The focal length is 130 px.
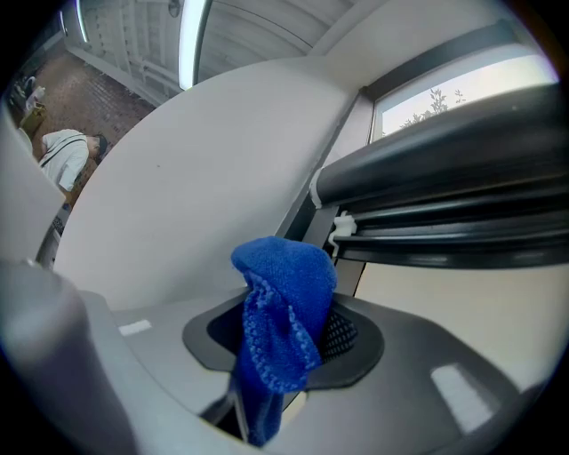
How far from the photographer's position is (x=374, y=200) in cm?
10.0

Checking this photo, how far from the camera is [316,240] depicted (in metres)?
0.13

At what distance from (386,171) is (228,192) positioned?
7.10 inches

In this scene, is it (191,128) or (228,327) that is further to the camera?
(191,128)

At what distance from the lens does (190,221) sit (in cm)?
15.0

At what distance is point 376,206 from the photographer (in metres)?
0.10

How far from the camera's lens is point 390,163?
78mm

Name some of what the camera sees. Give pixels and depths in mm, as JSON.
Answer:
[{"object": "blue cloth", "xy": [282, 307], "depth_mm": 75}]

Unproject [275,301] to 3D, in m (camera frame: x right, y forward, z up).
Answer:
(-0.006, 0.075, -0.047)

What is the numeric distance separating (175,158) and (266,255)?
0.606 ft

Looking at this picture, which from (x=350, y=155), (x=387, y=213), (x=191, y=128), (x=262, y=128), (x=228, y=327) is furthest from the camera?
(x=262, y=128)

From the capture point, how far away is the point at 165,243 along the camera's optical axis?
13.3cm

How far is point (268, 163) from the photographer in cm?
21.0

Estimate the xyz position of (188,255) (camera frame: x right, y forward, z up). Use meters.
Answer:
(-0.119, 0.145, -0.038)

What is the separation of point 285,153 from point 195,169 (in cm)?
15.4

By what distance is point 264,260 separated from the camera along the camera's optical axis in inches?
3.43

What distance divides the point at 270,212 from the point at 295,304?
14.7 centimetres

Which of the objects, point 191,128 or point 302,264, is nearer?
point 302,264
